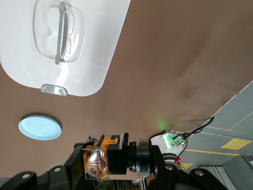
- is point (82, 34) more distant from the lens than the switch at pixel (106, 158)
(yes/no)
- Yes
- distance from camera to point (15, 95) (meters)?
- About 0.60 m
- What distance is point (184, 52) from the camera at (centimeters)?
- About 54 cm
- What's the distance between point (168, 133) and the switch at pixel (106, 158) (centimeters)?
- About 79 cm
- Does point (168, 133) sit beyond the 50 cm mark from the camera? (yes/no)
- Yes
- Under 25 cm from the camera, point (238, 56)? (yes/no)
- No
